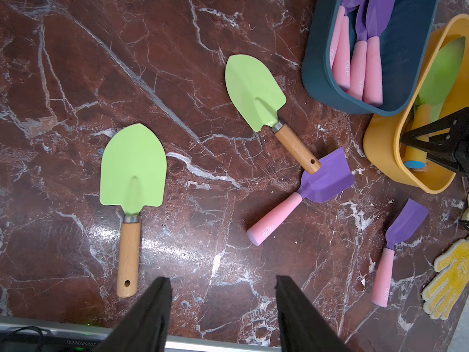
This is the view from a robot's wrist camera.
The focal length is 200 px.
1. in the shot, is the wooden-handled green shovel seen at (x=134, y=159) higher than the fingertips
Yes.
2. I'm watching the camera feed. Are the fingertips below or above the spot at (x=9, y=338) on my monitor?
Above.
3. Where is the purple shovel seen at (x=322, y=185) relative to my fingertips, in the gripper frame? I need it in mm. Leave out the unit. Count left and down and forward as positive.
[-167, 75, 224]
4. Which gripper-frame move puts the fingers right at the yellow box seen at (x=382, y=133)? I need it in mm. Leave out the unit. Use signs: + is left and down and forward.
[-253, -3, 241]
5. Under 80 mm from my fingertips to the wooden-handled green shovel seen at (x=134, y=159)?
No.
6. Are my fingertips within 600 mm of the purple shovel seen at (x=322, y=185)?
Yes.
